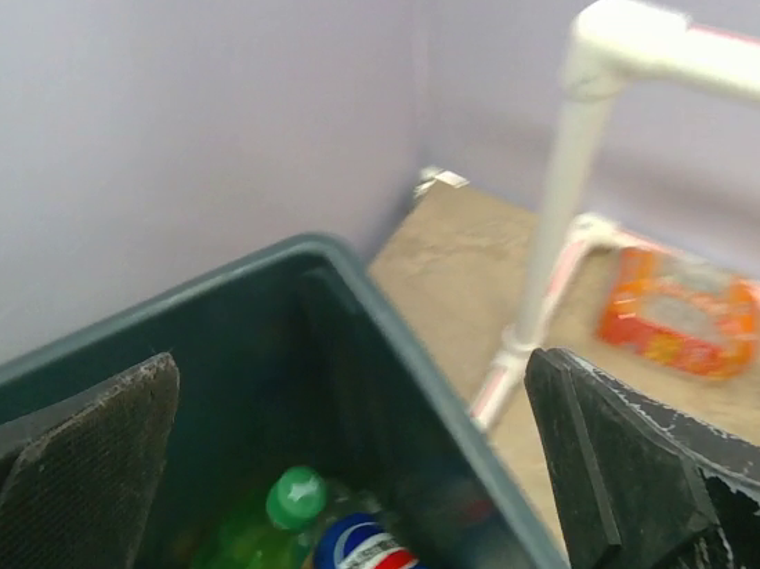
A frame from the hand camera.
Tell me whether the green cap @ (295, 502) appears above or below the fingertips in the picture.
In the picture, the green cap @ (295, 502) is below the fingertips.
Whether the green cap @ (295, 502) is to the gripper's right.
No.
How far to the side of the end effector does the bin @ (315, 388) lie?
Something like 4.5 cm to the left.
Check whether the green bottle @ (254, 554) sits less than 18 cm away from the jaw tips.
No.
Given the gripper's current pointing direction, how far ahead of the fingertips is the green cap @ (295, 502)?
Looks like 7.3 cm.
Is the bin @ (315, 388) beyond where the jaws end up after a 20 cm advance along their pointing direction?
No.
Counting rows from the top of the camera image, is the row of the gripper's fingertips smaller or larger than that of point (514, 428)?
The row number is smaller for the gripper's fingertips.
